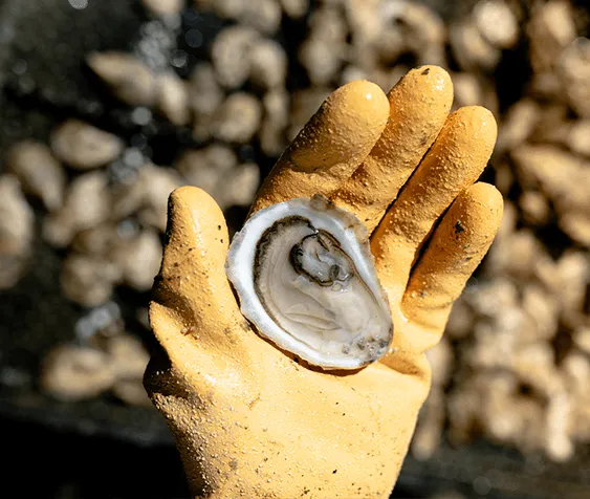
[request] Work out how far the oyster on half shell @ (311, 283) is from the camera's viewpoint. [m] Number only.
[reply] 0.330
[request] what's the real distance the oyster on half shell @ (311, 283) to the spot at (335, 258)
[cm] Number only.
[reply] 1.3
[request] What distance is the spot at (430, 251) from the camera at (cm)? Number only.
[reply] 33.8
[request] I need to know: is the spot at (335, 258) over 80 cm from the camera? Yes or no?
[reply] no
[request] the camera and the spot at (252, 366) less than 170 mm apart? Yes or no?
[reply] no
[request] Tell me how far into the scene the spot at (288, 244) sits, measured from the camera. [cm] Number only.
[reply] 32.8
